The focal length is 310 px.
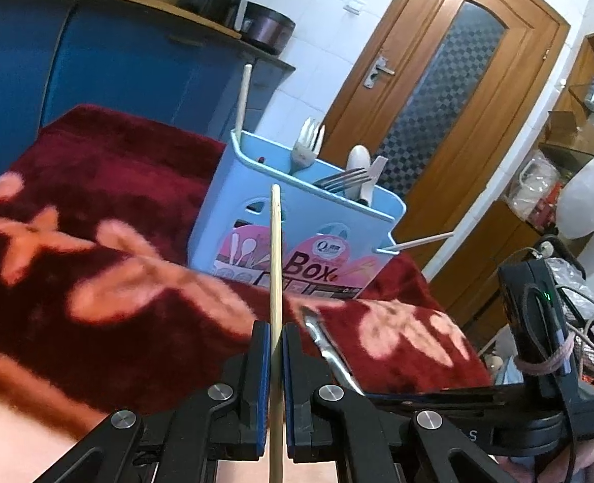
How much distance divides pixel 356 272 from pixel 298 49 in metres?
1.465

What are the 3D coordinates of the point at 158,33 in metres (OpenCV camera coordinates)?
(-0.315, -0.489, 0.563)

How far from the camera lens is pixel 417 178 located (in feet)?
4.875

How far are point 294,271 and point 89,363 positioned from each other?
18.0 cm

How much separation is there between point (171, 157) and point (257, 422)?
1.258 ft

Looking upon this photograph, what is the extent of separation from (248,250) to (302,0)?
63.02 inches

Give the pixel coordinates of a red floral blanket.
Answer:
(84, 232)

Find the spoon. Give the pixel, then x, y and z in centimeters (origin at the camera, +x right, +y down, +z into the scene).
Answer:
(329, 349), at (2.7, 8.6, 24.1)

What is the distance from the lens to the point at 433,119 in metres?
1.354

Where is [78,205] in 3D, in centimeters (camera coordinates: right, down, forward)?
(-19.8, -3.5, 23.5)

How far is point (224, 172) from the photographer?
0.223m

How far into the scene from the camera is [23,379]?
0.103 meters

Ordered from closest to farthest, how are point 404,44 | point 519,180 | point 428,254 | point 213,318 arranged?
point 213,318 → point 519,180 → point 404,44 → point 428,254

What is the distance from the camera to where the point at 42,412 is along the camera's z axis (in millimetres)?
98

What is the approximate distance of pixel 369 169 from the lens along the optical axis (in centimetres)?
29.5

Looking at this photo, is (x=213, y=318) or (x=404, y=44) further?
(x=404, y=44)

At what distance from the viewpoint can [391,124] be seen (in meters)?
1.416

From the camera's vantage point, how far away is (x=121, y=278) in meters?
0.193

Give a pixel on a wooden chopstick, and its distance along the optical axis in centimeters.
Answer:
(276,266), 13.6 centimeters

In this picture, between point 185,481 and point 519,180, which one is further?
point 519,180

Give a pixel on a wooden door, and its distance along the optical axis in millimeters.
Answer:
[454,94], 1275 millimeters
